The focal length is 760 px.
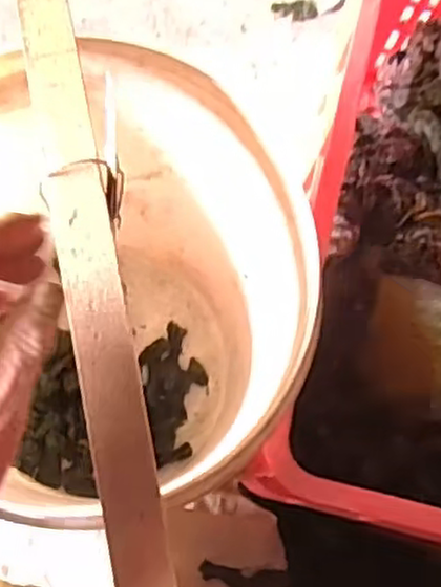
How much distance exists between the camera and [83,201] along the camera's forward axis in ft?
1.301

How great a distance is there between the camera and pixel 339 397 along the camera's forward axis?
25.37 inches

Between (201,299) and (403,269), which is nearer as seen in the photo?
(403,269)

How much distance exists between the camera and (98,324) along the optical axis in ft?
1.236

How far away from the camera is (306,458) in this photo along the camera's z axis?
641 mm

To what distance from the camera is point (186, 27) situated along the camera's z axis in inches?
36.41

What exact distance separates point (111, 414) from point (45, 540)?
0.294 m

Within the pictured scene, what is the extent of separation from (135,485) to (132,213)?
1.307 ft

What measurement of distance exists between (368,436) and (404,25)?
0.426 metres

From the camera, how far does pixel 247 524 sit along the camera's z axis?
0.661 m

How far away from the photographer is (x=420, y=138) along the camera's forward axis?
0.767m

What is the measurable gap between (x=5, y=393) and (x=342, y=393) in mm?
413

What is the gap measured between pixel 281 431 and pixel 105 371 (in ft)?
0.589

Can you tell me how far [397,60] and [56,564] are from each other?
0.583 meters

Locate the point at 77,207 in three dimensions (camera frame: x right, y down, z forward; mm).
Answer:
(-75, -45, 396)

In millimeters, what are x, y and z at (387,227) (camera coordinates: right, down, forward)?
(147, -57, 709)

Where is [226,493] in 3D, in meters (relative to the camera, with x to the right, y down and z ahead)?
(0.005, 0.184, 0.696)

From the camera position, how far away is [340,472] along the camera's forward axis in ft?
2.097

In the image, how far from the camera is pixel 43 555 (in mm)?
602
